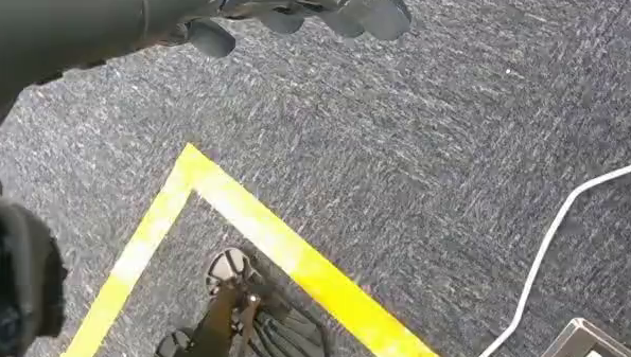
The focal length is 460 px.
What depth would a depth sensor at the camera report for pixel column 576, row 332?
0.657 meters

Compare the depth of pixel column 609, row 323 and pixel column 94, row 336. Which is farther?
pixel column 94, row 336

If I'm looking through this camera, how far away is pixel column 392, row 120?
0.760 meters

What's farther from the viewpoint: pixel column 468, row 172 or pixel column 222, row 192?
pixel column 222, row 192

